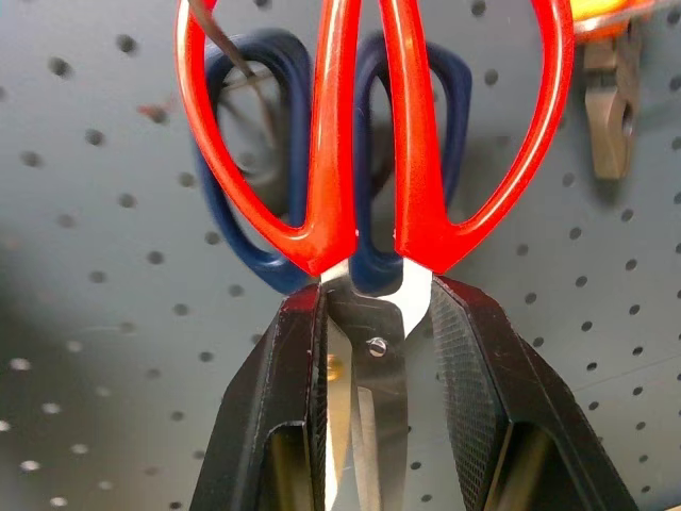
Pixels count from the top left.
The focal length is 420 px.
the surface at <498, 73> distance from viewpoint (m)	0.172
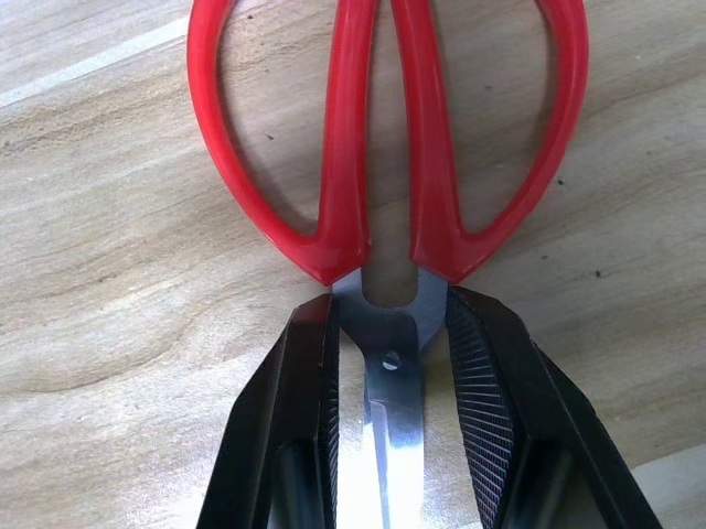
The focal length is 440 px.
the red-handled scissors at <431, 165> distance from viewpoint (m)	0.098
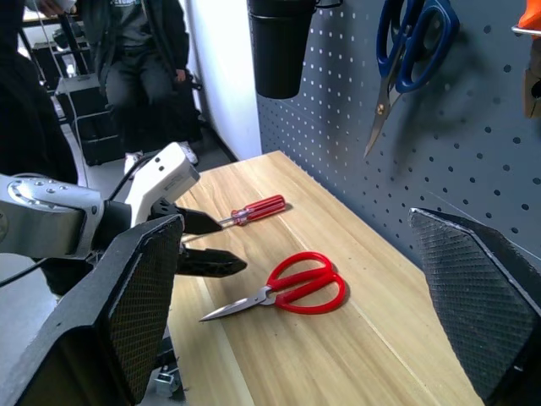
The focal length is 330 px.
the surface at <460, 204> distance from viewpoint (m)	0.332
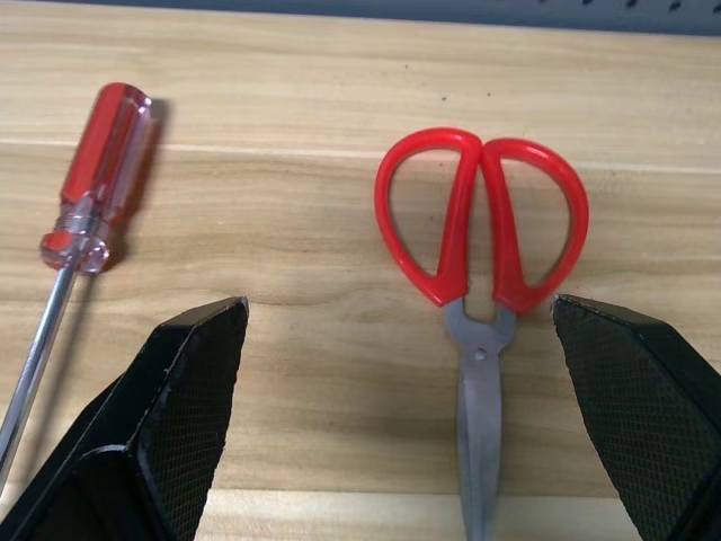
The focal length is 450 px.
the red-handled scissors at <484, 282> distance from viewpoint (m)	0.174
